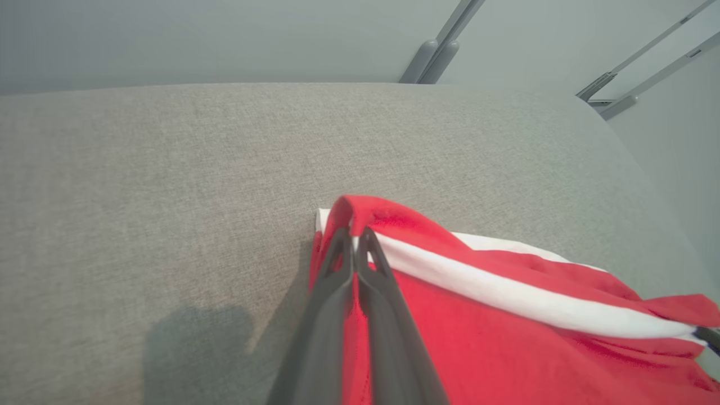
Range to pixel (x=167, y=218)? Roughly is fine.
5 in
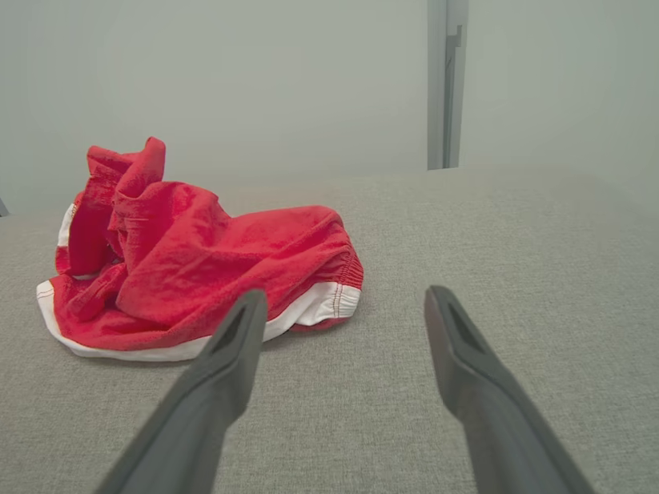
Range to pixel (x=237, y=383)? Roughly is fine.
3 in
